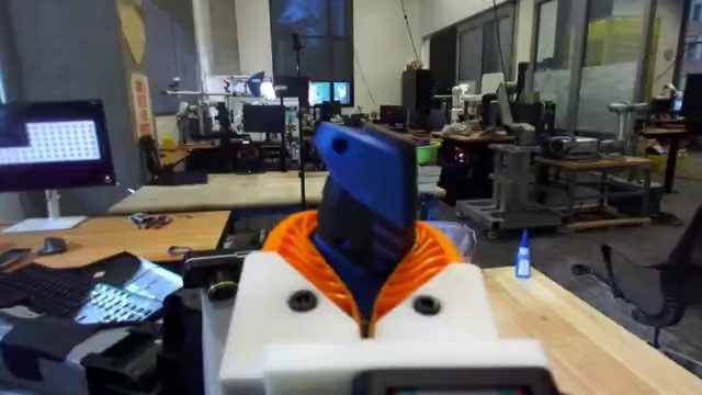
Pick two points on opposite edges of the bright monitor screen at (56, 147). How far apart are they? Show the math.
Real size ≈ 34.6 cm
Opposite edges: (55, 101), (58, 186)
Size in pixels = √((58 - 55)² + (186 - 101)²) = 85 px
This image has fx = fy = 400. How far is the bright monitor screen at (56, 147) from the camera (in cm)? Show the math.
Depth = focal length · real size / size in pixels = 400 · 34.6 / 85 = 162.8 cm
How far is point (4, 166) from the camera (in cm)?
160.7
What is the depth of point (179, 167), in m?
3.975
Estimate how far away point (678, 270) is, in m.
1.441
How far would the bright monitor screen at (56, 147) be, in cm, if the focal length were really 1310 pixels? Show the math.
Depth = focal length · real size / size in pixels = 1310 · 34.6 / 85 = 533.2 cm
